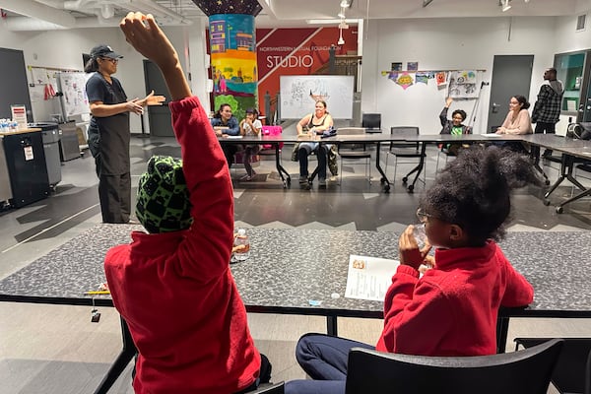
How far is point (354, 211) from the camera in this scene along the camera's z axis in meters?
4.93

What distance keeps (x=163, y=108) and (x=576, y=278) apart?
462 inches

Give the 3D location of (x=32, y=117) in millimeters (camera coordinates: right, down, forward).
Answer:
(-5214, -1575, 8172)

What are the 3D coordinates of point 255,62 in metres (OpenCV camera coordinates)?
(-0.71, -2.38, 7.29)

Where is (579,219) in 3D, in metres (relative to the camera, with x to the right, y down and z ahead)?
(3.15, 0.25, 4.57)

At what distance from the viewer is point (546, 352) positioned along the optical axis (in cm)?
84

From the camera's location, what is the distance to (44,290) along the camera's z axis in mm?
1374

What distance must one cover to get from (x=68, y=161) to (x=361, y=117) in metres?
6.70

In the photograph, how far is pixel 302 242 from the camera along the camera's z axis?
5.97ft

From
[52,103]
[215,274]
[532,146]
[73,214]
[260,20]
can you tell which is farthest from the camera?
[260,20]

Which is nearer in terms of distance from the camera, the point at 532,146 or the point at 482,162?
the point at 482,162

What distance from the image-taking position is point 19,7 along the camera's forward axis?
22.5ft

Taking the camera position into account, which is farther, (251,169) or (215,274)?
(251,169)

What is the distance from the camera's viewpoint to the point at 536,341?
1521 millimetres

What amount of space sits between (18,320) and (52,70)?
798 cm

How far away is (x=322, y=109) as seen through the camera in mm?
6559

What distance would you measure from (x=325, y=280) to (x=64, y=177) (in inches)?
262

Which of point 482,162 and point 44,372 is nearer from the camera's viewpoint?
point 482,162

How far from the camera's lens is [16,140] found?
495 cm

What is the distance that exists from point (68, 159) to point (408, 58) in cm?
784

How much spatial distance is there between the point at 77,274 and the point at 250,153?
5213 mm

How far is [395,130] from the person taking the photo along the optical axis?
6.50m

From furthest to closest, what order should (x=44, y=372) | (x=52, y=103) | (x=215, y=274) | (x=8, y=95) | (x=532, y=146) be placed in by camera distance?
1. (x=52, y=103)
2. (x=8, y=95)
3. (x=532, y=146)
4. (x=44, y=372)
5. (x=215, y=274)
